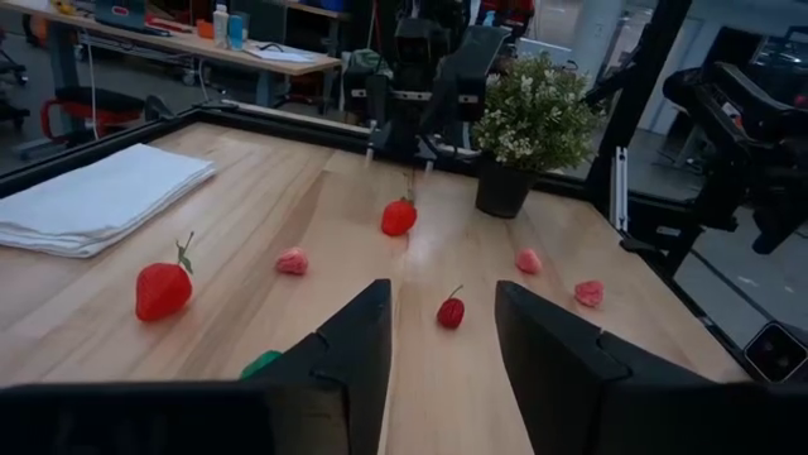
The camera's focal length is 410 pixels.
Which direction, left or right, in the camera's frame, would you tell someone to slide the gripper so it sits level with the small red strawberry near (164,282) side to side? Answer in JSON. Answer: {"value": "left"}
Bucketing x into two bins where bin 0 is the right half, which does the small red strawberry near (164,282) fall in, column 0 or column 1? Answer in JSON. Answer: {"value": "column 1"}
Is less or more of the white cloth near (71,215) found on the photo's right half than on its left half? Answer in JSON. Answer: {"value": "less"}
